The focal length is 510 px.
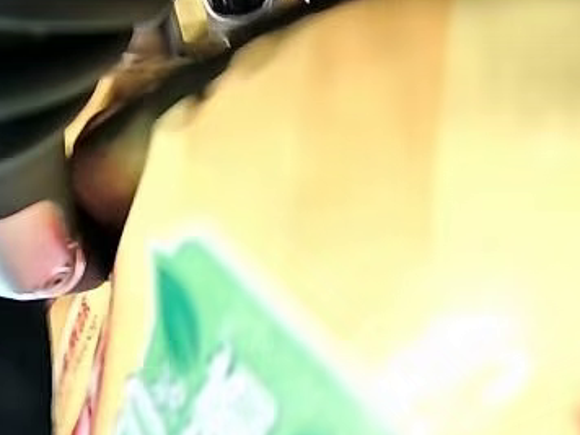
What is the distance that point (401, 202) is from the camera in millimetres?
78

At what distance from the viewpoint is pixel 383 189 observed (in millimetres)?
80

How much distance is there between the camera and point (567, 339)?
68 mm

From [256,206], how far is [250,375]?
0.028 metres

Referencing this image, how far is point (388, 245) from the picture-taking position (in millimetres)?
78

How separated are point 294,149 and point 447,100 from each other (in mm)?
24

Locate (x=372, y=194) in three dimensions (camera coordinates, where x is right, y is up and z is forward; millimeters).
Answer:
(13, 3, 80)

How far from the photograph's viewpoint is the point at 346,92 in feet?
0.285

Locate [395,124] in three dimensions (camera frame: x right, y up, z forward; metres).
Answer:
(0.016, 0.014, 0.083)

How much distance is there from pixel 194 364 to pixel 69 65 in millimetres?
52

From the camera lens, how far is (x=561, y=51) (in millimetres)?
76

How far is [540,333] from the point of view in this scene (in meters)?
0.069

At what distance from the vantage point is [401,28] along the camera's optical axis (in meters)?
0.086

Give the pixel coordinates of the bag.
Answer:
[504, 277]
